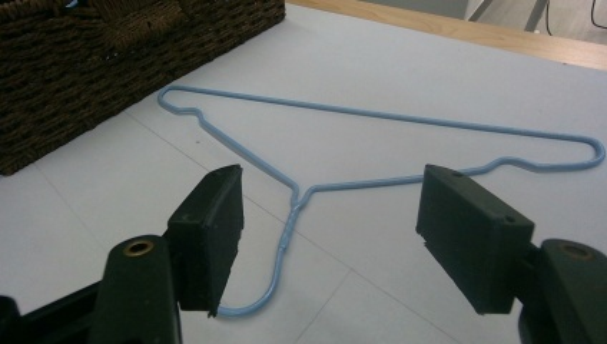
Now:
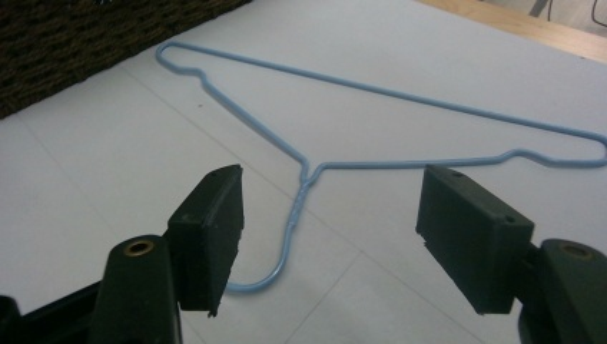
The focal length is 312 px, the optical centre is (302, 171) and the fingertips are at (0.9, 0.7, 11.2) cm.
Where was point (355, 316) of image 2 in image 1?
[347, 333]
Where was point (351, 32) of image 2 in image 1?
[338, 61]
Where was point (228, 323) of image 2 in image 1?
out of view
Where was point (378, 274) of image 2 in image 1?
[369, 291]
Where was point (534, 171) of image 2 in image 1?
[522, 177]
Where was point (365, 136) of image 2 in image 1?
[353, 158]
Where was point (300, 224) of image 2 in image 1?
[290, 247]
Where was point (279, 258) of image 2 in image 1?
[271, 281]
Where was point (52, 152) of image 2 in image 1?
[64, 195]
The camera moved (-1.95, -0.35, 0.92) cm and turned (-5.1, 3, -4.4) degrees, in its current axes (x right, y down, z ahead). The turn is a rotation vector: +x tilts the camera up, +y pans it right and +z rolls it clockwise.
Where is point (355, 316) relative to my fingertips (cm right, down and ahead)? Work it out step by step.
In image 1: (347, 333)
Lens distortion: small
With the camera's turn undone = (347, 333) rotated by (5.1, -3, 4.4) degrees = (318, 301)
Parallax in x = 318 - 355 = -37 px
Pixels from centre = 318 - 302 = 16 px
Depth = (focal length × move right - pixels from centre × move ahead) / parallax = (312 × (-1.95) - 16 × 0.92) / (-37) = (-608.4 - 14.72) / (-37) = -623.12 / (-37) = 16.8 cm
Right of the camera = (x - centre x) × depth / focal length = (355 - 302) × 16.8 / 312 = 2.9 cm
Down from the camera = (y - centre y) × depth / focal length = (316 - 171) × 16.8 / 312 = 7.8 cm
From the fingertips = (right, down, depth) - fingertips = (2.9, 7.8, 16.8) - (0.9, 0.7, 11.2) = (2.0, 7.1, 5.6) cm
Between the fingers? no
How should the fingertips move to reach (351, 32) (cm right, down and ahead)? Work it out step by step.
In image 1: (338, 61)
Lens distortion: small
With the camera's turn undone = (338, 61) rotated by (5.1, -3, 4.4) degrees = (332, 32)
Parallax in x = 332 - 351 = -19 px
Pixels from centre = 332 - 302 = 30 px
Depth = (focal length × move right - pixels from centre × move ahead) / parallax = (312 × (-1.95) - 30 × 0.92) / (-19) = (-608.4 - 27.6) / (-19) = -636 / (-19) = 33.5 cm
Right of the camera = (x - centre x) × depth / focal length = (351 - 302) × 33.5 / 312 = 5.3 cm
Down from the camera = (y - centre y) × depth / focal length = (32 - 171) × 33.5 / 312 = -14.9 cm
From the fingertips = (right, down, depth) - fingertips = (5.3, -14.9, 33.5) - (0.9, 0.7, 11.2) = (4.4, -15.6, 22.3) cm
Between the fingers? no
